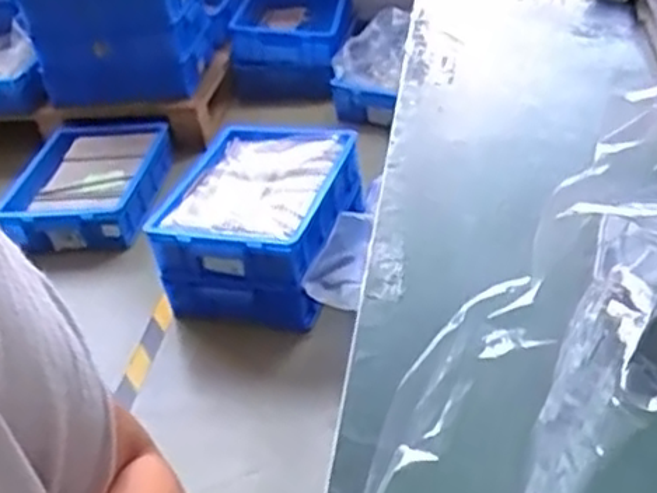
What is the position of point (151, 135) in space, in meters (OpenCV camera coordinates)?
(-0.439, -0.277, 2.060)

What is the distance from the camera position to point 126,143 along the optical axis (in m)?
2.06

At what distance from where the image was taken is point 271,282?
150.1cm

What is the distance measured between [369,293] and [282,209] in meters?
1.12

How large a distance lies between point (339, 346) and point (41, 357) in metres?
1.23

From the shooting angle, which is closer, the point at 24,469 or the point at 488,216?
the point at 24,469

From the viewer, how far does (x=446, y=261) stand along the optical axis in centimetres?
44.8

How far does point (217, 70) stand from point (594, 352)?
2247 mm

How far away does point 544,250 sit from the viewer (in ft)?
1.14

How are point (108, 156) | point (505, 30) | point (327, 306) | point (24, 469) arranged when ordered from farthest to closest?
point (108, 156) → point (327, 306) → point (505, 30) → point (24, 469)

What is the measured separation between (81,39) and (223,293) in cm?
106.4

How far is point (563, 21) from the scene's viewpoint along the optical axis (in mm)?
714

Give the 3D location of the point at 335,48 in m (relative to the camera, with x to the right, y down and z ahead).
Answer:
(0.021, -0.586, 2.446)

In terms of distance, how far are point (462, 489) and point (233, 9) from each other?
101.18 inches

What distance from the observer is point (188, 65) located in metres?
2.21

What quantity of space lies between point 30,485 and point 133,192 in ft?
5.89

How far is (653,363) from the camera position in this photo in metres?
0.27

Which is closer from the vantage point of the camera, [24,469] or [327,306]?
[24,469]

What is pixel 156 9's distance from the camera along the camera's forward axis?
85.75 inches

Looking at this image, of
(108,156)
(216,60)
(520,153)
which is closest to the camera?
(520,153)

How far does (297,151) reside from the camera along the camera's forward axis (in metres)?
1.72

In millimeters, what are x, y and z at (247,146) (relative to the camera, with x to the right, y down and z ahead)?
(-177, -218, 1806)
